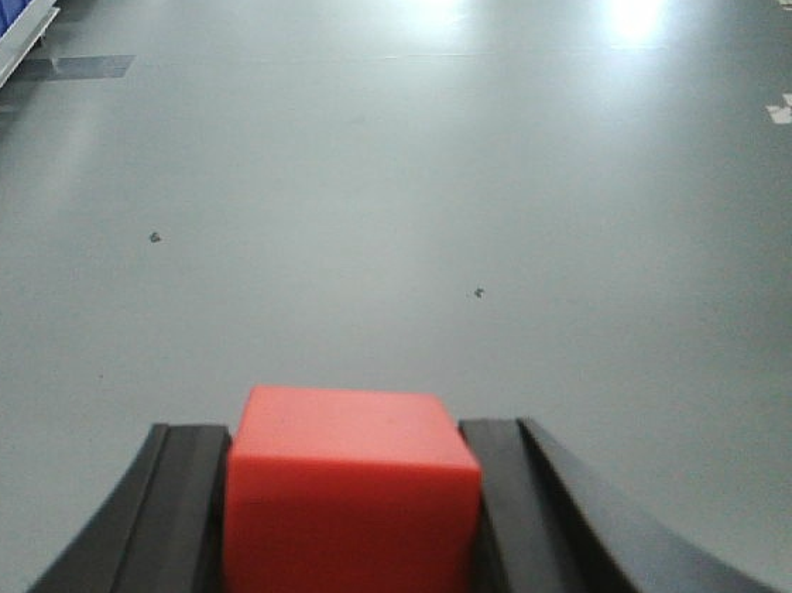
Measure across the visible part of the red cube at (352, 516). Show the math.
Real size: about 3.3 cm
Edges: (223, 512), (477, 520)
Apparent size = sqrt((477 - 223)^2 + (520 - 512)^2) = 254 px
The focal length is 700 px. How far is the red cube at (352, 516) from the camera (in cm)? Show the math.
Distance from the camera = focal length * real size / apparent size = 700 * 3.3 / 254 = 9.1 cm
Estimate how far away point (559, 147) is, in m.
1.729
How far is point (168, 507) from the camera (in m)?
0.092
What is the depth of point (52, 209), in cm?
179.7
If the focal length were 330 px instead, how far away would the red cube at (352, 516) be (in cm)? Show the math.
Distance from the camera = focal length * real size / apparent size = 330 * 3.3 / 254 = 4.3 cm
